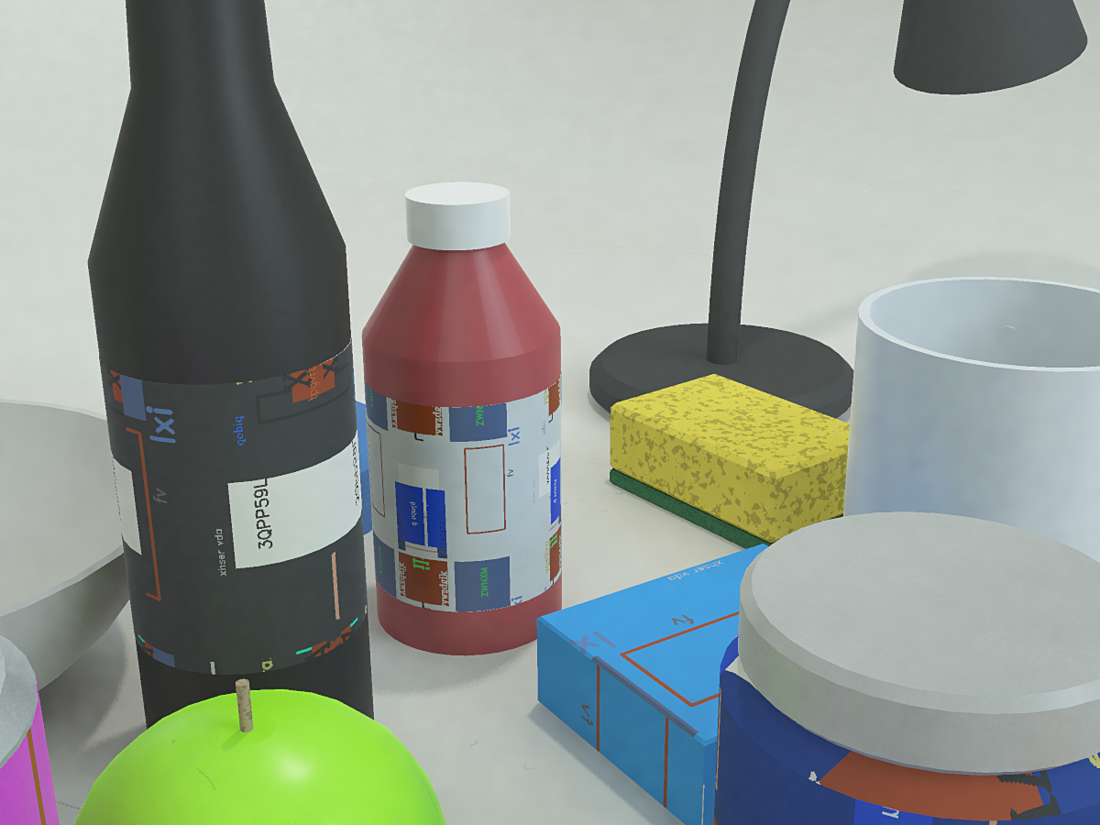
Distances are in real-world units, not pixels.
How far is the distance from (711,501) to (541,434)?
0.108 m

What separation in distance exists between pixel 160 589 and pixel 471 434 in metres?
0.102

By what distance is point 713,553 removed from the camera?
496 millimetres

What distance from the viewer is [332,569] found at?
353 mm

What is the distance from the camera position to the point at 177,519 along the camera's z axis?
33.5cm

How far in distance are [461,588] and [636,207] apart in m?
0.599

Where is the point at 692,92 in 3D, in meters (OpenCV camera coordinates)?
(0.146, -0.327, 1.466)

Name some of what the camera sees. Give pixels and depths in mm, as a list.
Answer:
- bottle [464, 433]: 408 mm

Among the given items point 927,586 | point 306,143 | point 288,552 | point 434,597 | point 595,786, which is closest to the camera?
point 927,586

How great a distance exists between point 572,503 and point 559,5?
1.933 meters

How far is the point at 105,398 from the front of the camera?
1.118 feet

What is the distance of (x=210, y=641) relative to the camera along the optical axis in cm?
34.6

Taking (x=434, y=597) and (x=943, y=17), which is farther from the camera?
(x=943, y=17)

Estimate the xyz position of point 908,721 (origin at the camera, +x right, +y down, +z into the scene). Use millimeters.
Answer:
(58, 50, 231)

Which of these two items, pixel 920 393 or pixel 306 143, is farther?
pixel 306 143

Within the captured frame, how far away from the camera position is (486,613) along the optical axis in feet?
1.409

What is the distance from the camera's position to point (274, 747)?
10.57 inches

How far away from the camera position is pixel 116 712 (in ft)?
1.332
